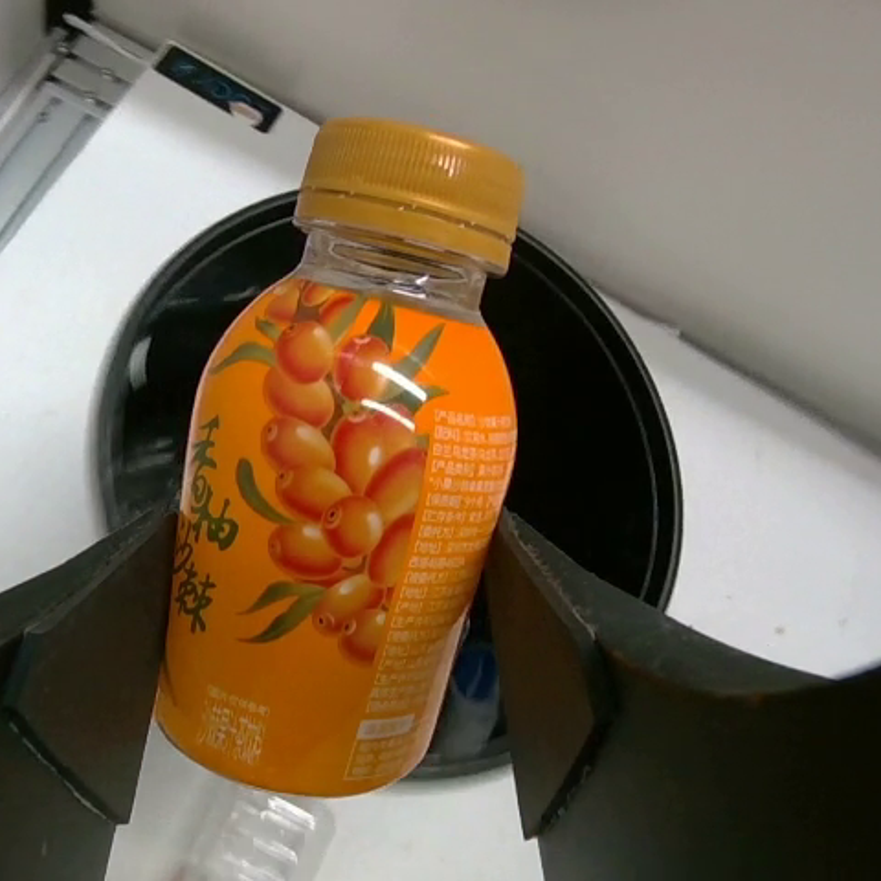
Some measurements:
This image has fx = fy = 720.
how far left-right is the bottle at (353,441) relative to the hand With respect to the gripper tips, the lateral displacement of the bottle at (353,441) is 0.5 centimeters right.
